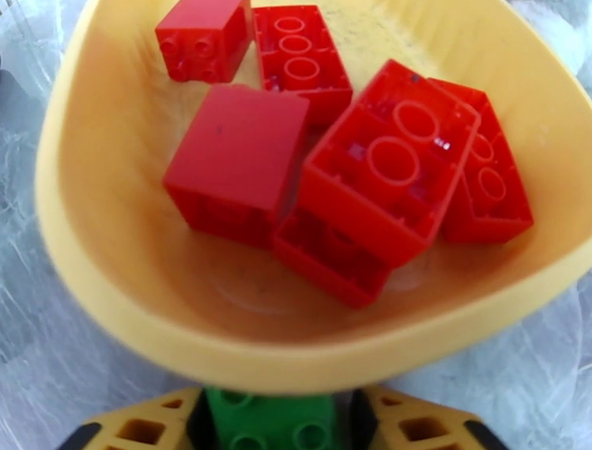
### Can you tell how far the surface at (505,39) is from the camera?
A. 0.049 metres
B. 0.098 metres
B

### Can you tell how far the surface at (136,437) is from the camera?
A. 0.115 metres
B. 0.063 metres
B

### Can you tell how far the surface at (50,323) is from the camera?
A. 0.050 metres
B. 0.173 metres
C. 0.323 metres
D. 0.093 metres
D

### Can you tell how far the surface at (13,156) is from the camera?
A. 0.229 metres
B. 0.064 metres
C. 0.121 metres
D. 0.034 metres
C

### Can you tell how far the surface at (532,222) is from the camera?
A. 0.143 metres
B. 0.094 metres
B

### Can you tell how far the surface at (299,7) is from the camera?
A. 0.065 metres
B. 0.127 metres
B

